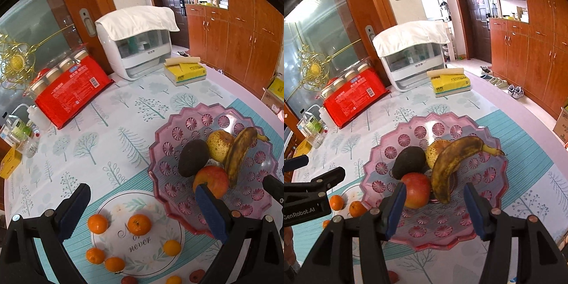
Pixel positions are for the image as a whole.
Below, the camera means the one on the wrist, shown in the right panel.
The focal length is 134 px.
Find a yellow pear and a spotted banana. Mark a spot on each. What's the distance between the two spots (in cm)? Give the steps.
Yellow pear: at (434, 151), depth ~ 24.9 cm
Spotted banana: at (452, 164), depth ~ 20.8 cm
Difference in the image plane ~ 3.4 cm
Depth difference = 24.9 - 20.8 = 4.1 cm
Distance = sqrt(difference in the image plane**2 + depth difference**2) = sqrt(3.4**2 + 4.1**2) = 5.3 cm
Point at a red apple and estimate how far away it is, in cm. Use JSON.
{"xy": [418, 190], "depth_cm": 21.4}
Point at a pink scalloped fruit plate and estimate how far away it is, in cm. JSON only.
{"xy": [434, 232], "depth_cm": 18.3}
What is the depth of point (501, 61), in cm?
148.8
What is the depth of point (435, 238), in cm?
16.6
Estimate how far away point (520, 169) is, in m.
0.248
